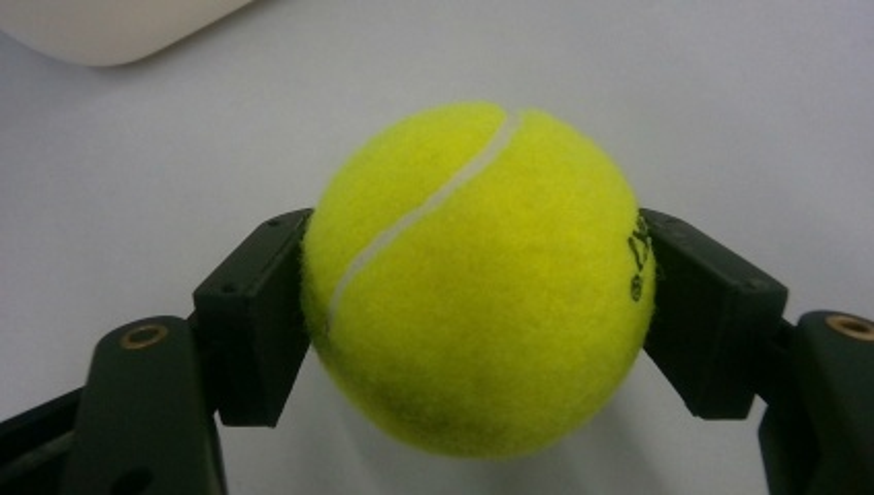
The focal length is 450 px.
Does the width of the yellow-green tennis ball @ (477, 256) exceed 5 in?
no
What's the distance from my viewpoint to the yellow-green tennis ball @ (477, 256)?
6.8 cm
